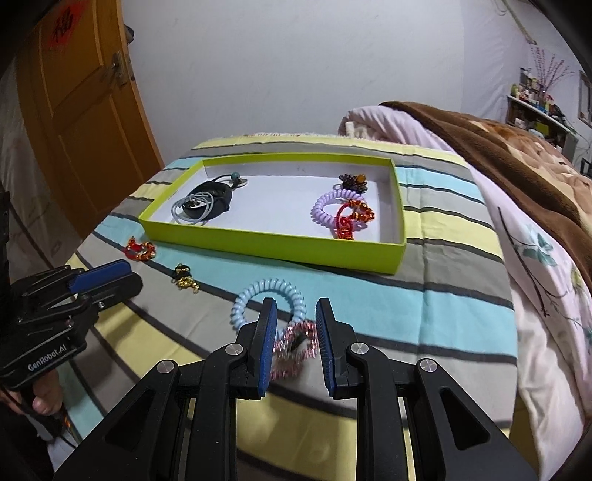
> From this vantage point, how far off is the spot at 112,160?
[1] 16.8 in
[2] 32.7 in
2
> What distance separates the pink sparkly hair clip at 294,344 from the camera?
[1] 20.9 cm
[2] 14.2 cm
2
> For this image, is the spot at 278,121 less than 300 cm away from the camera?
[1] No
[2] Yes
2
